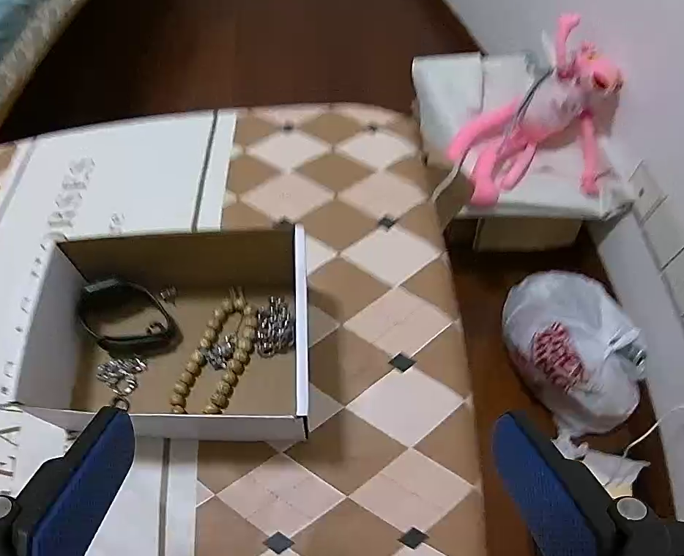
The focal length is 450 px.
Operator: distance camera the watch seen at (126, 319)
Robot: Approx. 315 mm
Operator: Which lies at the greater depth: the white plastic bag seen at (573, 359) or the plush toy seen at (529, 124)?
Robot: The plush toy
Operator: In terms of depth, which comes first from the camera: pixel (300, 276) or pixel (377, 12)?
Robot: Pixel (300, 276)
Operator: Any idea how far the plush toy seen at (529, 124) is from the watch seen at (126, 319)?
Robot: Approx. 759 mm
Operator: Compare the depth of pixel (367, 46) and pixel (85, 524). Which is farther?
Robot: Pixel (367, 46)
